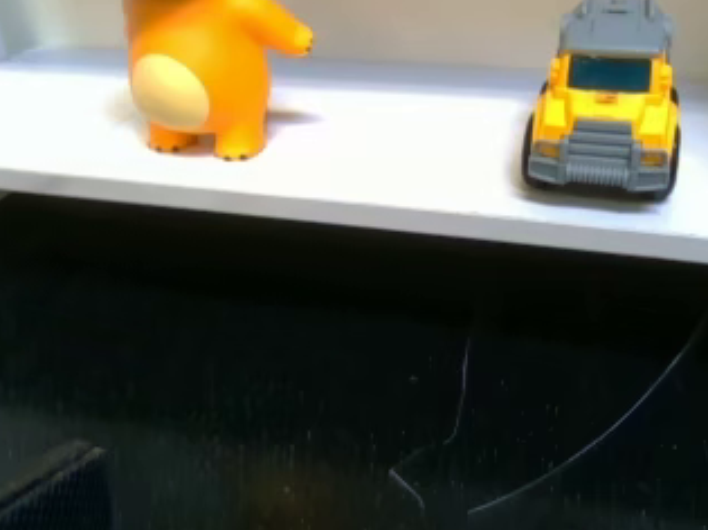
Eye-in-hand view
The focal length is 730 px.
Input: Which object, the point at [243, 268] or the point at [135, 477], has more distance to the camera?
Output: The point at [243, 268].
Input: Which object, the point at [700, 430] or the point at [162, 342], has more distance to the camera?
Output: The point at [162, 342].
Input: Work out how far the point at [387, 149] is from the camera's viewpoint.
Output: 0.361 meters.
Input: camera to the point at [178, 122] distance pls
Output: 0.349 meters.
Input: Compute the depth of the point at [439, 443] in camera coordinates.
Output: 0.315 meters.
